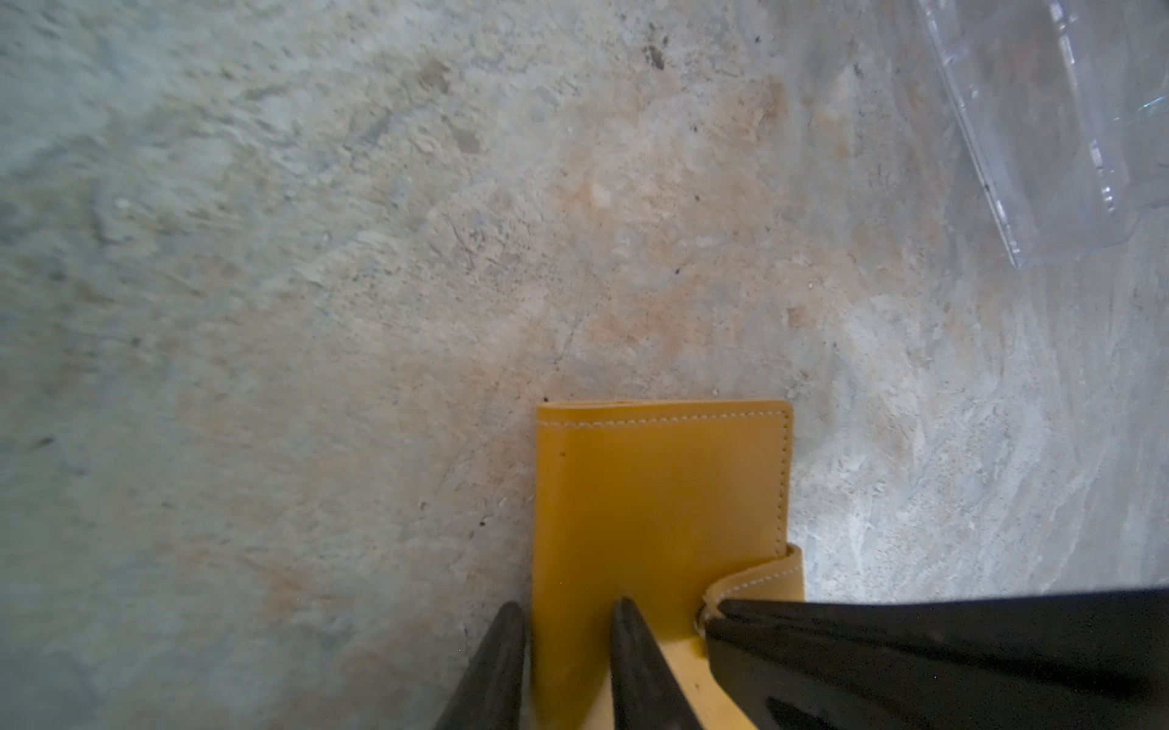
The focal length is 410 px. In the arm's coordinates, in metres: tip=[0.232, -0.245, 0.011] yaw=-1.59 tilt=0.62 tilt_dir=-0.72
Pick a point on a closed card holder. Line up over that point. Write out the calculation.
Closed card holder: pixel (659, 506)
Spot straight below the gripper: (568, 614)
Offset right in the image: about 0.019 m
Offset up in the image: about 0.024 m
Image right, in the arm's axes = (cos(yaw), sin(yaw)) = (cos(-1.59), sin(-1.59)) = (-0.019, -1.000)
Image up, in the arm's axes = (-sin(yaw), cos(yaw)) = (1.000, -0.019)
Move = offset right * image right + offset up * image up = 0.019 * (-0.019, -1.000) + 0.024 * (1.000, -0.019) = (0.024, -0.019) m
New position = tip + move = (0.232, -0.245) + (0.024, -0.019) = (0.256, -0.264) m
Distance to move = sqrt(0.024^2 + (-0.019)^2) = 0.031 m
Already lined up (within 0.02 m)? 0.031 >= 0.02, so no
